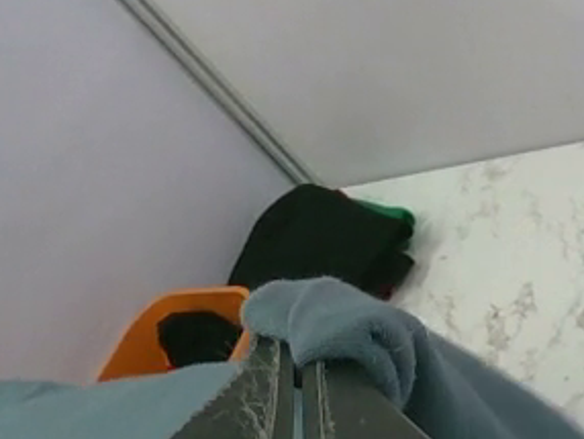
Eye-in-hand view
**If you measured from the camera, how much farther would the spot at column 190, row 115 be than the basket seen at column 182, row 313?**
roughly 6.3 in

**Check whether the distance from the camera to the black shirt seen at column 315, row 235 exceeds 90 in. Write 1 for yes and 0 for no.**
0

**I want to know how far the spot at column 264, row 276 is from the camera.**
roughly 44.3 in

**Give the depth of the spot at column 282, row 211 relative to the camera.**
roughly 46.7 in

**I'm checking: the spot at column 370, row 141 further than 70 in from the camera? Write 1 for yes and 0 for no.**
0

